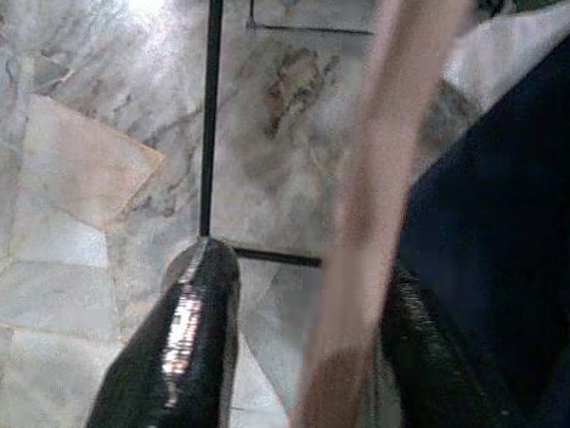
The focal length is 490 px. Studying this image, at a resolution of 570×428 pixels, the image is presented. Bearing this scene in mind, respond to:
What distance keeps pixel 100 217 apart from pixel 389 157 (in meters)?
0.87

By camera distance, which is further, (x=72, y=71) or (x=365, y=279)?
(x=72, y=71)

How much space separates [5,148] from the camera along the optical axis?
3.007 feet

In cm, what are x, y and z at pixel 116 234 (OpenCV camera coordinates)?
(-30.2, 3.7, 85.4)

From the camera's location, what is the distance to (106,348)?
750 millimetres

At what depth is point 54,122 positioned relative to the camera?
0.96 m

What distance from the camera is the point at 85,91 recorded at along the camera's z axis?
1.02 meters

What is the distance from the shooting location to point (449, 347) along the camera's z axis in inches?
2.57

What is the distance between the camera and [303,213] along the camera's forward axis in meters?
0.92

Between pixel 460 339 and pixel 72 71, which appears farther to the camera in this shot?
pixel 72 71

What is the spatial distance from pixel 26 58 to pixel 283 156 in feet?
2.02

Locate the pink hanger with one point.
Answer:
[366,219]

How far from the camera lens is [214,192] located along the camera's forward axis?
92.2 centimetres

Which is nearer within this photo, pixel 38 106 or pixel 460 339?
pixel 460 339

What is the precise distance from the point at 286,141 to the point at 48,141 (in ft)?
1.56

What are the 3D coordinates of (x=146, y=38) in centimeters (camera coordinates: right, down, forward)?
(-32.2, -40.7, 112.1)

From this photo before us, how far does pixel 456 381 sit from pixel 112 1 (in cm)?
131.3

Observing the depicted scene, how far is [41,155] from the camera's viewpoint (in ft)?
3.02
